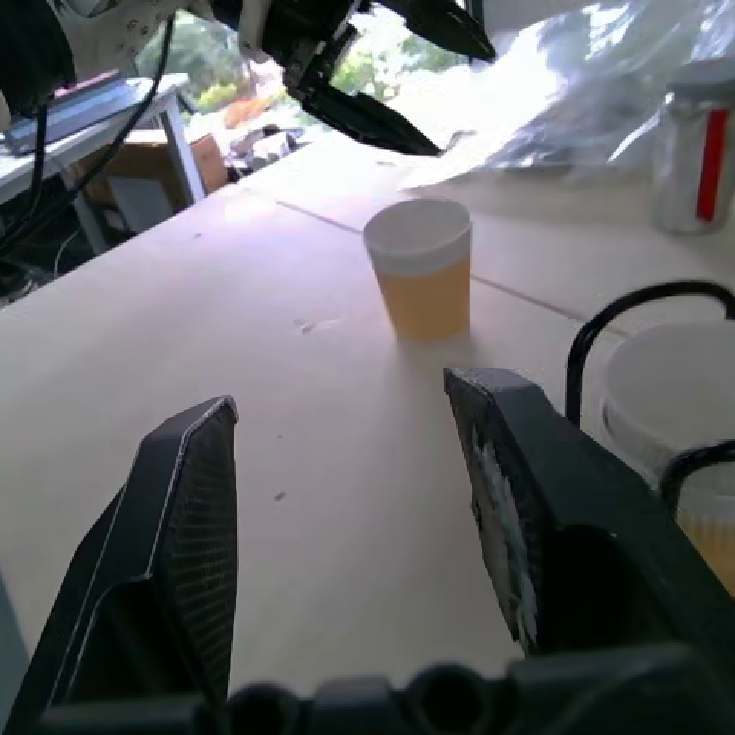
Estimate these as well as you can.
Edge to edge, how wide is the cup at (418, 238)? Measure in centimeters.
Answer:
The width of the cup at (418, 238) is 6.2 centimeters.
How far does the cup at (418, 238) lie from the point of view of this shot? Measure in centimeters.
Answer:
The estimated depth of the cup at (418, 238) from the camera is 40.8 centimeters.
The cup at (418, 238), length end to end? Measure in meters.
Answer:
The longest measurement of the cup at (418, 238) is around 0.097 meters.
